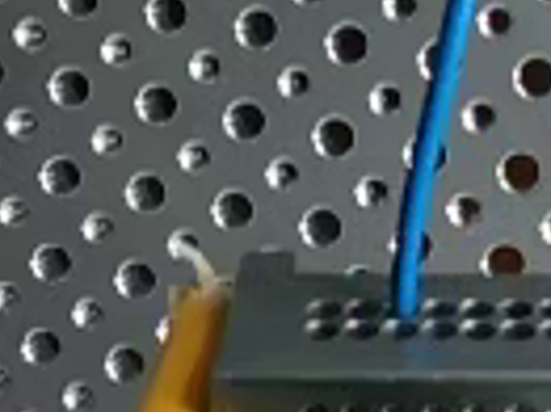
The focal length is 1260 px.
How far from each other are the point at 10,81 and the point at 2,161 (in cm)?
1.8

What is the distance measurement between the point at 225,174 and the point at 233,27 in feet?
0.10

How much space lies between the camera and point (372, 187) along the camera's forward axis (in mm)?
271

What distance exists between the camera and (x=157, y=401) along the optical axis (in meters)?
0.12

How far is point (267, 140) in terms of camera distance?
272 millimetres

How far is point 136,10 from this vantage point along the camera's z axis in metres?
0.28

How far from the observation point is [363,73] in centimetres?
26.3

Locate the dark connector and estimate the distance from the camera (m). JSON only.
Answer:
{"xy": [439, 351], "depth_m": 0.117}

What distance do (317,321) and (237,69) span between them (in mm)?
153

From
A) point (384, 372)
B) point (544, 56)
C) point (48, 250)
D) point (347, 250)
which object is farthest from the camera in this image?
point (48, 250)

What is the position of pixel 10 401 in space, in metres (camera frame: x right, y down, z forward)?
(-0.060, 0.045, 0.303)

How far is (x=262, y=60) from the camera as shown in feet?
0.88

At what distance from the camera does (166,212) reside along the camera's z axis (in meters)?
0.28

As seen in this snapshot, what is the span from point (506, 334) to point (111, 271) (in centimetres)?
17.9

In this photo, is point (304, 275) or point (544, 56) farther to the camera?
point (544, 56)

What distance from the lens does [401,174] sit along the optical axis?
265mm

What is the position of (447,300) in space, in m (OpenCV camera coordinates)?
(0.017, 0.009, 0.123)

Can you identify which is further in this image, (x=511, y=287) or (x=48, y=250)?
(x=48, y=250)
